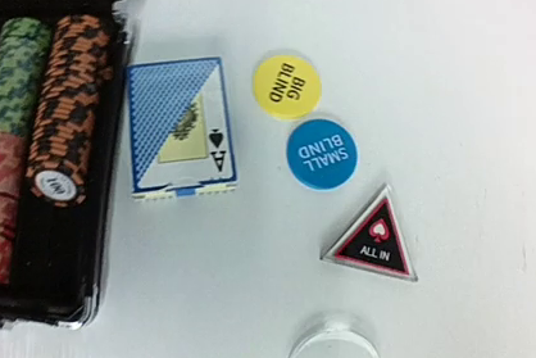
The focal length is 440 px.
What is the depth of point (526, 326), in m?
0.288
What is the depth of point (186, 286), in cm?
27.3
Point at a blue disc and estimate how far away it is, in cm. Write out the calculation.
Pixel: (321, 152)
Edges: (287, 154), (357, 154)
Size in pixels = 357 - 287 = 70 px
Physical size: about 4.9 cm
Distance = focal length * physical size / size in pixels = 440 * 4.9 / 70 = 30.8 cm
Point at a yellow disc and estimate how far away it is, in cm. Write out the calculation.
Pixel: (287, 81)
Edges: (254, 87), (321, 87)
Size in pixels = 321 - 254 = 67 px
Physical size: about 4.9 cm
Distance = focal length * physical size / size in pixels = 440 * 4.9 / 67 = 32.2 cm
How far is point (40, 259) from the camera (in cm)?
25.2
